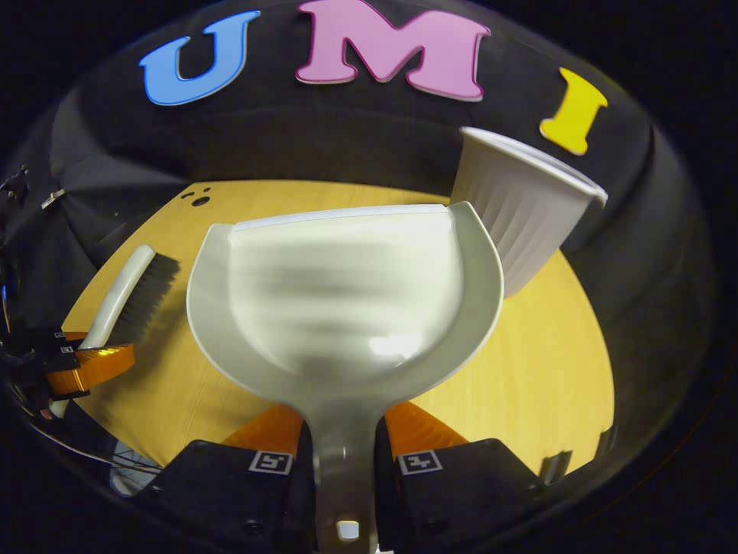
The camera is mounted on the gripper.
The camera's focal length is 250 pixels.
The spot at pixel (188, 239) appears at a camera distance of 0.390 meters.
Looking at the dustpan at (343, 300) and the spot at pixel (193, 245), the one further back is the spot at pixel (193, 245).
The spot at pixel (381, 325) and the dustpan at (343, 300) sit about 0.032 meters from each other.
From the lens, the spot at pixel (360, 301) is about 0.162 meters away.
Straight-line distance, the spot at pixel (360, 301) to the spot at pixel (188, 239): 0.433 meters.
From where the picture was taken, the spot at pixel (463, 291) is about 0.155 meters away.
